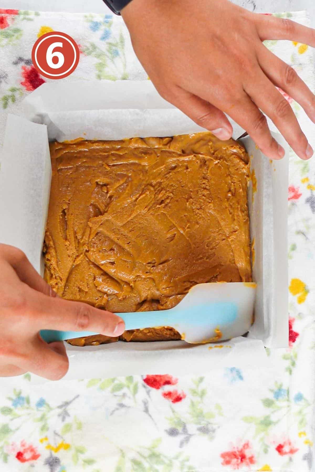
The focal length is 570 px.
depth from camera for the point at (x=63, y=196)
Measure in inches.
About 22.4 inches from the camera.
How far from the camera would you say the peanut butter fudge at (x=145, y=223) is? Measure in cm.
It's 56.4 centimeters away.
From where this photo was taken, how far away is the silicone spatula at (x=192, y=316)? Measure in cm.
53.7 centimeters from the camera.
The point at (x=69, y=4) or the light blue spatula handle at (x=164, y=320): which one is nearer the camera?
The light blue spatula handle at (x=164, y=320), it seems.
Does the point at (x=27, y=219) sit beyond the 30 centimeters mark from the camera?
Yes.
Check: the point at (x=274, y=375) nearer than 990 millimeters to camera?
Yes.
